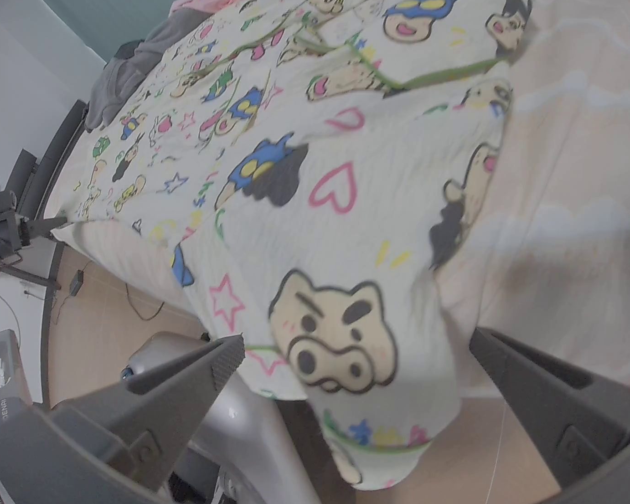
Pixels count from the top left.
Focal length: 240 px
farther item, pixel x=226, y=311 vs pixel x=173, y=327: pixel x=173, y=327
range offset pixel x=155, y=127 behind pixel x=547, y=201: 140 mm
pixel x=140, y=190 depth from viewpoint: 195 mm
pixel x=218, y=200 camera depth: 136 mm
lens-to-pixel x=179, y=288 distance: 151 mm
3D dist pixel x=226, y=311 to pixel x=140, y=190: 167 mm
